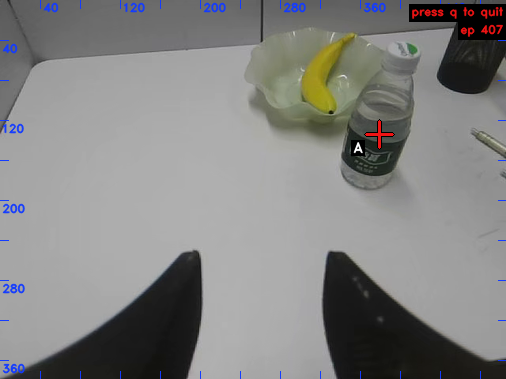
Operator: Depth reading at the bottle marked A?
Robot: 15.8 in
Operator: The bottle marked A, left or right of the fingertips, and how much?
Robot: 5.0 in right
